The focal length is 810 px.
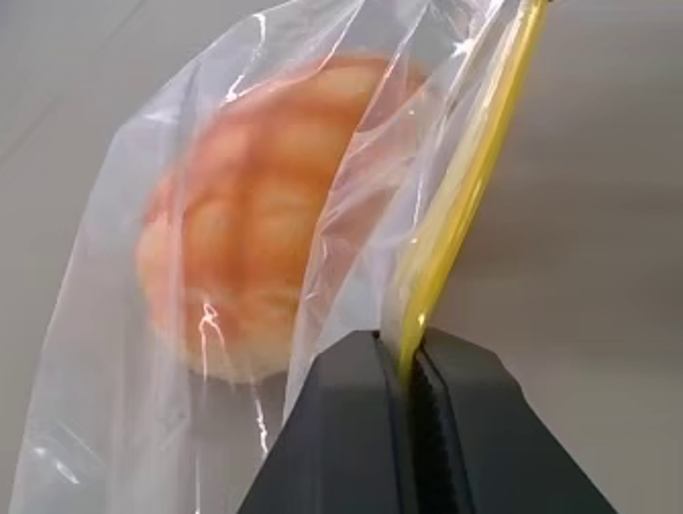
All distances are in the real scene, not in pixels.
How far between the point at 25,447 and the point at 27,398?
1.7cm

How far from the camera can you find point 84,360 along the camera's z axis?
21.1cm

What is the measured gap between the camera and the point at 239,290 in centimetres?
17.5

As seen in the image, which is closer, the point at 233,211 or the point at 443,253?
the point at 443,253

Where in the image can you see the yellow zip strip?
(471,188)

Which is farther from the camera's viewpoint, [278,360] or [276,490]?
[278,360]

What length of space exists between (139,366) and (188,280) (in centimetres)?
3.7

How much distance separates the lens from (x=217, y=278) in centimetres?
17.7

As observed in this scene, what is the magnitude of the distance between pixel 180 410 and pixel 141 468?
1.7 cm

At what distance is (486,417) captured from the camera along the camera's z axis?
0.243 feet

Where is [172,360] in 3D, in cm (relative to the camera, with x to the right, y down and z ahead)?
(-4.2, 2.6, 20.0)

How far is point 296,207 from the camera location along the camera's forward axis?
0.574 ft

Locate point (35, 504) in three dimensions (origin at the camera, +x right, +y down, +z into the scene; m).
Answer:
(-0.070, 0.057, 0.179)

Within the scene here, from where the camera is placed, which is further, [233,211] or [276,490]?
[233,211]

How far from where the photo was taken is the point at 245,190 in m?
0.180

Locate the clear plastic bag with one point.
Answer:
(158, 474)

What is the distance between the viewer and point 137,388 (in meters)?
0.199

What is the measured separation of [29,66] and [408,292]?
12.84 inches

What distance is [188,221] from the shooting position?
183 millimetres
